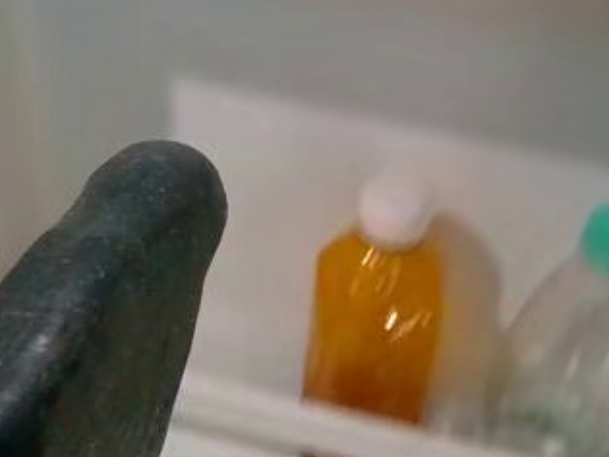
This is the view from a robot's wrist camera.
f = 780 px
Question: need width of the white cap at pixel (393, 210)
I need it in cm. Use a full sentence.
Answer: Width-wise, the white cap at pixel (393, 210) comes in at 2.9 cm.

